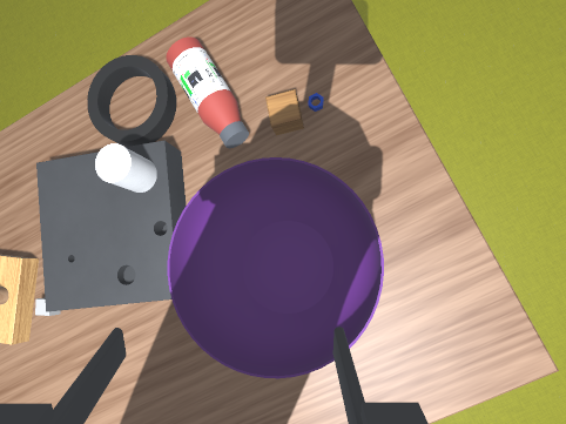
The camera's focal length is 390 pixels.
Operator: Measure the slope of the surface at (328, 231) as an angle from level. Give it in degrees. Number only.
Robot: 39
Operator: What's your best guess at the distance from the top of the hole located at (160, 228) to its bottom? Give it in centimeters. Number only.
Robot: 2.1
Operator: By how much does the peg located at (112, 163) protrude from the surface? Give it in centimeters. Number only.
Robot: 5.2
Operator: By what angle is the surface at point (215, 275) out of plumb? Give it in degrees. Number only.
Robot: 40
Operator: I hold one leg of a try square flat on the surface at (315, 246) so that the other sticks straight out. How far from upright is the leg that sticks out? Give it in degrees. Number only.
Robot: 0
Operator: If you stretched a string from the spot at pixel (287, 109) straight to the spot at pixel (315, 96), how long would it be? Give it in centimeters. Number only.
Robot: 4.5
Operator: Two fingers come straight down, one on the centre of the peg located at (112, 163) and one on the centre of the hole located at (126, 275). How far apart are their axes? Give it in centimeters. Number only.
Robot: 11.1
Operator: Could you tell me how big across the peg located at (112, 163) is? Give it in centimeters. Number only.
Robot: 3.9
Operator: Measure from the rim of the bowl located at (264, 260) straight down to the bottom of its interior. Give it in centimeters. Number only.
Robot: 9.1
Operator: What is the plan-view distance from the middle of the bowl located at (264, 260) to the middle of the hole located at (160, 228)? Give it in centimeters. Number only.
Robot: 13.9
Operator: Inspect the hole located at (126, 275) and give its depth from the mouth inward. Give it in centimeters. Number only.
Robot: 1.3
